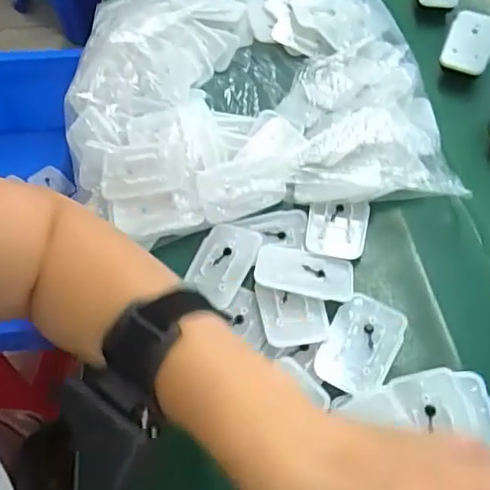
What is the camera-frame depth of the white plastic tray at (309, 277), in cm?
40.5
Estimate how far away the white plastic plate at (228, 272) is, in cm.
42.0
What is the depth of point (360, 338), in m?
0.363
